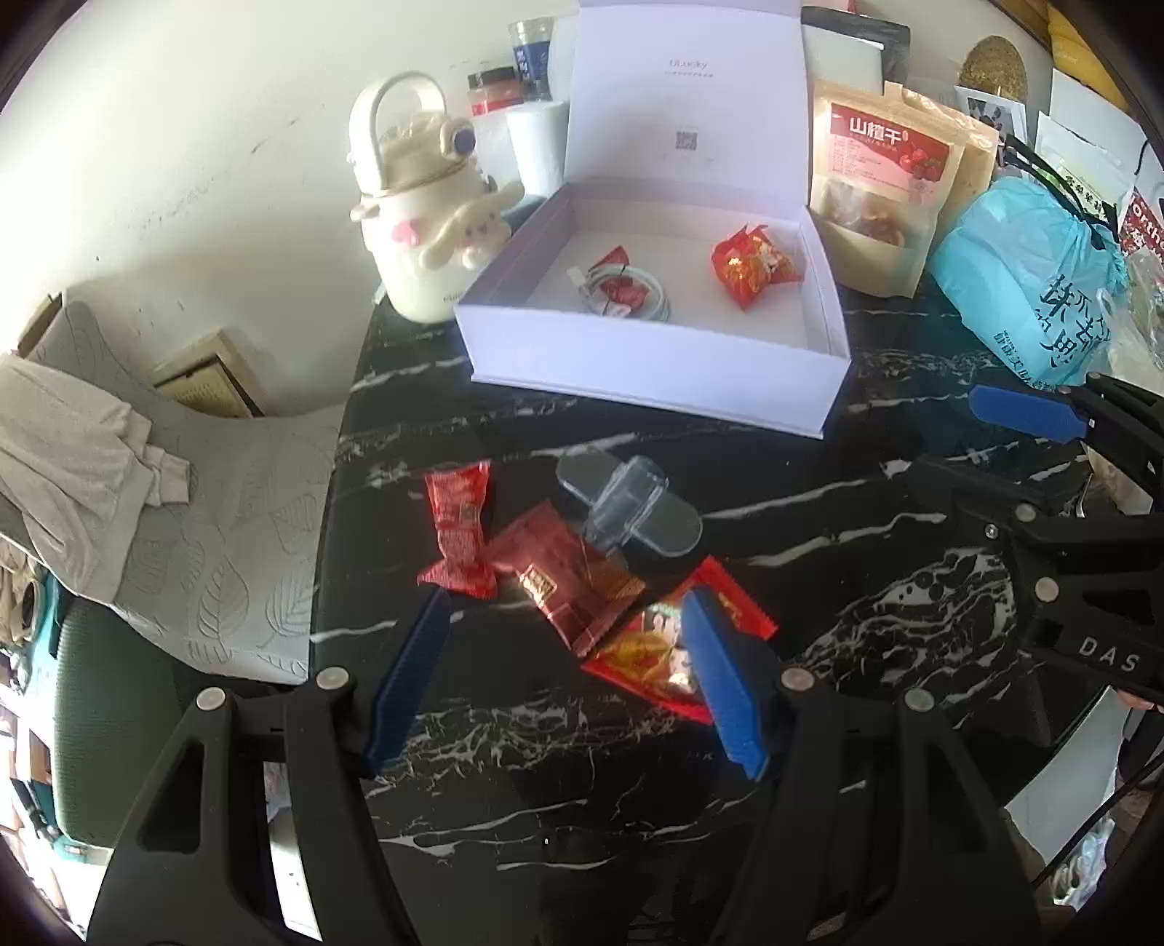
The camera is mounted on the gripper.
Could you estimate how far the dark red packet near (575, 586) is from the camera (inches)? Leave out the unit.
7.0
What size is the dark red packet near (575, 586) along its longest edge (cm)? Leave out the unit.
6.3
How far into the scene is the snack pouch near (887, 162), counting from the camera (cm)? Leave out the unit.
21.3
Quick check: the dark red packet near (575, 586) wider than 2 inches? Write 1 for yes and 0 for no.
0
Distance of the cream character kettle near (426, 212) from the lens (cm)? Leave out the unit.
23.8
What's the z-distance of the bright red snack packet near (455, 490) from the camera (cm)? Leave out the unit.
22.3
